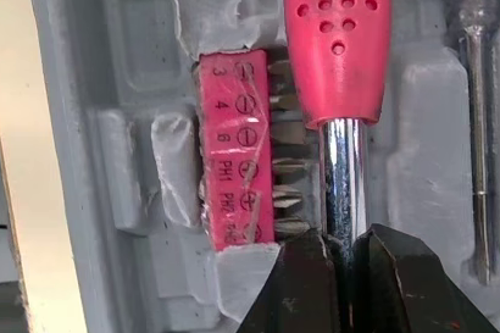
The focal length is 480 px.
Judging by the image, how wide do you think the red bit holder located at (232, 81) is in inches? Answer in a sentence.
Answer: The estimated width of the red bit holder located at (232, 81) is 0.6 inches.
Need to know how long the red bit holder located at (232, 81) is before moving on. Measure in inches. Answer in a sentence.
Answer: In real life, the red bit holder located at (232, 81) is about 1.8 inches long.
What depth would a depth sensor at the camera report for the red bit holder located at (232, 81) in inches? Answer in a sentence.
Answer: From the viewpoint of this photo, the red bit holder located at (232, 81) is 4.5 inches away.
